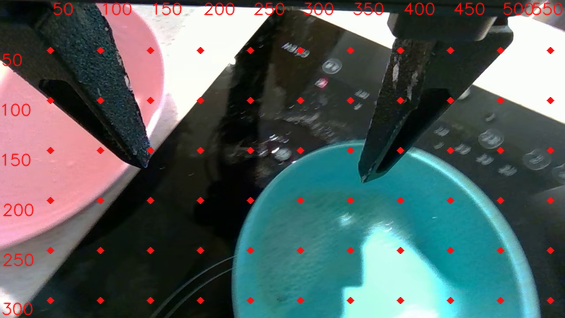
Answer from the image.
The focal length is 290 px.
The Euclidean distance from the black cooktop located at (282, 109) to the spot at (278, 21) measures 9 centimeters.
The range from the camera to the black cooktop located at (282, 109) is 20 centimeters.
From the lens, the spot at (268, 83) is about 21 centimeters away.
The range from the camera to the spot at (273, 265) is 15 centimeters.
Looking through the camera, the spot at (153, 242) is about 17 centimeters away.
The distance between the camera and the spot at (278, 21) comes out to 24 centimeters.
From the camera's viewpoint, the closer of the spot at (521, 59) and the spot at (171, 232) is the spot at (171, 232).
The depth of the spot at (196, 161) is 19 centimeters.
